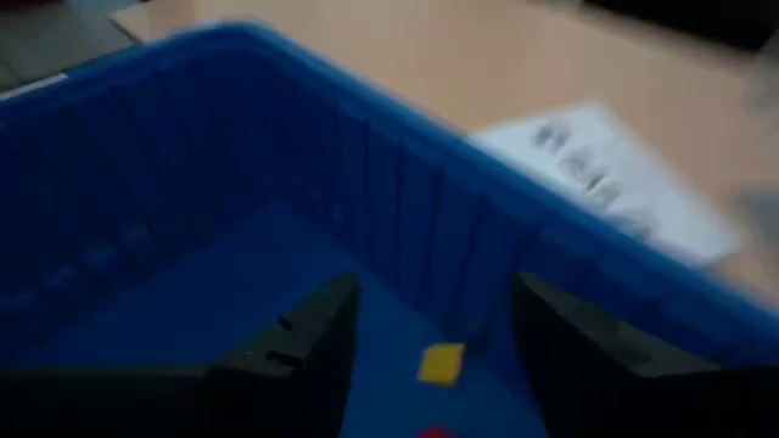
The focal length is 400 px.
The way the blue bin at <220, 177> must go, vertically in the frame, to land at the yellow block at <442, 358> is down.
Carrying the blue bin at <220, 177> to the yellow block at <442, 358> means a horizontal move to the right in the frame.
